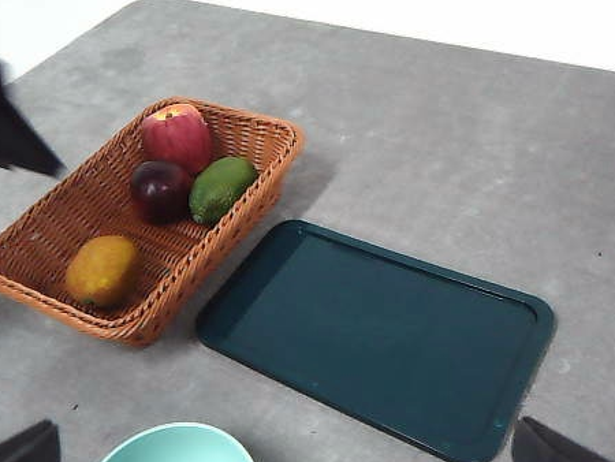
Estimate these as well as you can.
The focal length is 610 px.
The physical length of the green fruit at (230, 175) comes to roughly 2.9 in.
